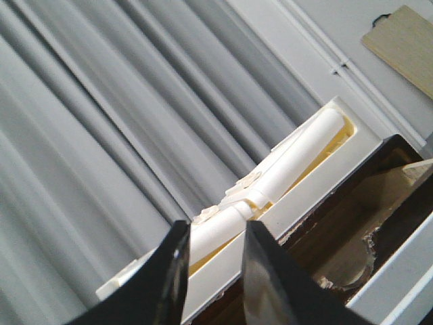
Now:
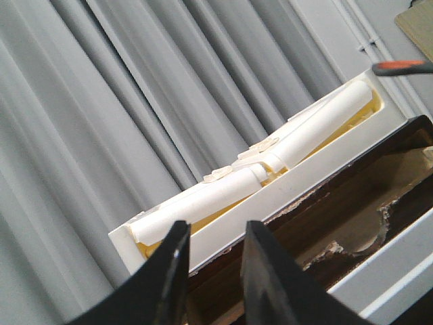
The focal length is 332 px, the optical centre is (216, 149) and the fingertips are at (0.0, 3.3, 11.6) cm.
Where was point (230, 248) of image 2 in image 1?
[223, 293]
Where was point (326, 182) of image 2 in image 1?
[312, 212]
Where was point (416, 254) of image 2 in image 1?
[406, 280]
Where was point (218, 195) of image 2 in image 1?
[207, 237]
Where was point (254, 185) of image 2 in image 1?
[241, 224]
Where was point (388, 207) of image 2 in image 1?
[372, 235]
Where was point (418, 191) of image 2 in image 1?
[399, 215]
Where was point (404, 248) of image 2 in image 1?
[393, 276]
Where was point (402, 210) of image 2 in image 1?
[386, 237]
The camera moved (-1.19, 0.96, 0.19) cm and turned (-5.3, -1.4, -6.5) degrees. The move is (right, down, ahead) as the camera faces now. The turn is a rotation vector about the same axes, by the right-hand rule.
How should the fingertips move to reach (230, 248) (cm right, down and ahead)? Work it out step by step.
In image 1: (223, 293)
Lens distortion: small
With the camera's turn undone = (223, 293) rotated by (5.3, 1.4, 6.5) degrees = (217, 258)
Shift in x = 217 - 230 = -13 px
Pixels from centre = 217 - 216 = 1 px
Depth = (focal length × move right - pixels from centre × move ahead) / shift = (332 × (-1.19) - 1 × 0.19) / (-13) = (-395.08 - 0.19) / (-13) = -395.27 / (-13) = 30.4 cm
Right of the camera = (x - centre x) × depth / focal length = (230 - 216) × 30.4 / 332 = 1.3 cm
Down from the camera = (y - centre y) × depth / focal length = (248 - 149) × 30.4 / 332 = 9.1 cm
From the fingertips = (right, down, depth) - fingertips = (1.3, 9.1, 30.4) - (0.0, 3.3, 11.6) = (1.3, 5.8, 18.8) cm
Is that point where the fingertips would close? no
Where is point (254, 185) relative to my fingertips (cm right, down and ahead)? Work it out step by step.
In image 1: (241, 224)
Lens distortion: small
With the camera's turn undone = (241, 224) rotated by (5.3, 1.4, 6.5) degrees = (242, 195)
Shift in x = 242 - 254 = -12 px
Pixels from centre = 242 - 216 = 26 px
Depth = (focal length × move right - pixels from centre × move ahead) / shift = (332 × (-1.19) - 26 × 0.19) / (-12) = (-395.08 - 4.94) / (-12) = -400.02 / (-12) = 33.3 cm
Right of the camera = (x - centre x) × depth / focal length = (254 - 216) × 33.3 / 332 = 3.8 cm
Down from the camera = (y - centre y) × depth / focal length = (185 - 149) × 33.3 / 332 = 3.6 cm
From the fingertips = (right, down, depth) - fingertips = (3.8, 3.6, 33.3) - (0.0, 3.3, 11.6) = (3.8, 0.3, 21.7) cm
Is that point where the fingertips would close? no
